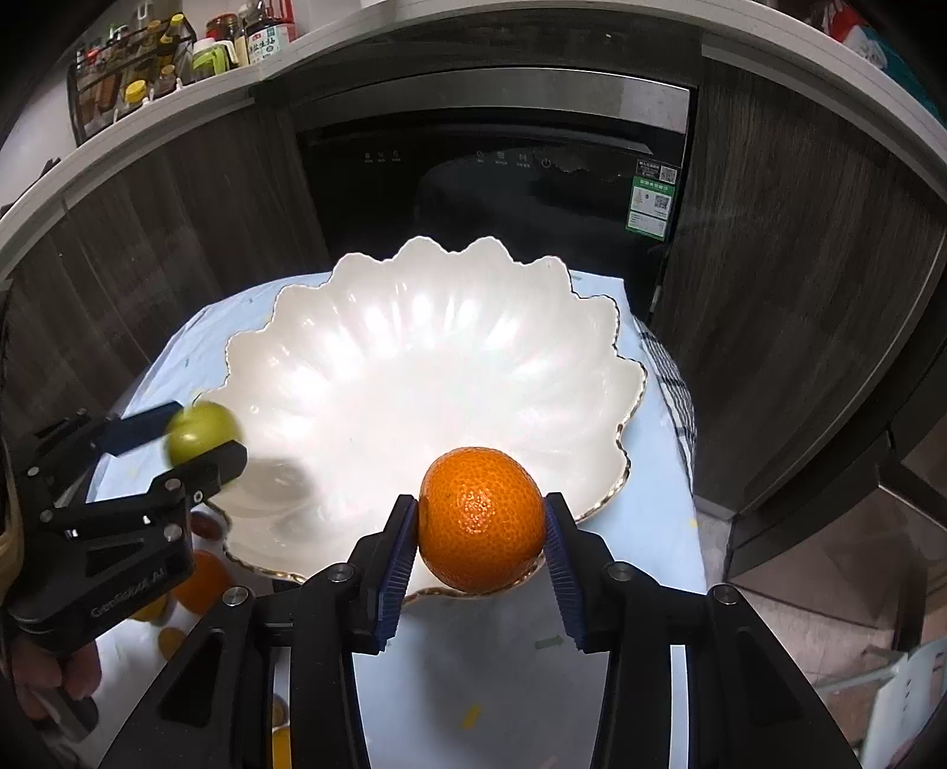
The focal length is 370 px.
The orange at <481, 522> less wide than 2 cm?
=> No
Between the white scalloped bowl at <422, 354> and the orange at <481, 522>, what's closest to the camera?
=> The orange
Give me the direct distance from the white scalloped bowl at <422, 354> to the orange at <481, 522>.
=> Approximately 21.4 cm
